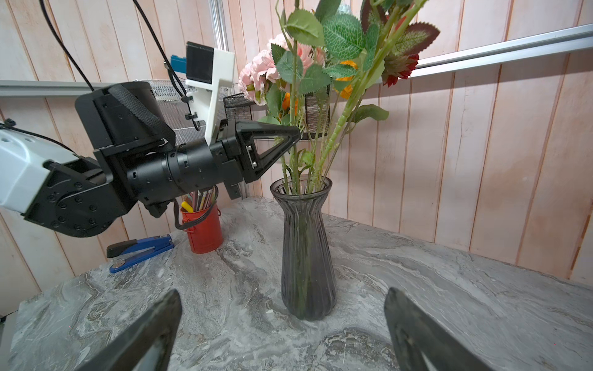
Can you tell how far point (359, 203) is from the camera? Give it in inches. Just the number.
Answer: 24.6
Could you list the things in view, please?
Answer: There is a robot arm, a vase of flowers and leaves, a red container holding various items, a blue and black handheld tool, a marbled tabletop and a pale panelled wall.
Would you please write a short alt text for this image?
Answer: A robot arm beside a vase of flowers on a marbled tabletop.
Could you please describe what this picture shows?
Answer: A black and white robot arm reaches its gripper toward flowers and leafy stems in a dark glass vase on a grey marbled surface, with a red container and a blue and black tool nearby.
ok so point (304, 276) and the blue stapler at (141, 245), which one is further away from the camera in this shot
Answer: blue stapler at (141, 245)
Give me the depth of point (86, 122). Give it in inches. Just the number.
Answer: 8.0
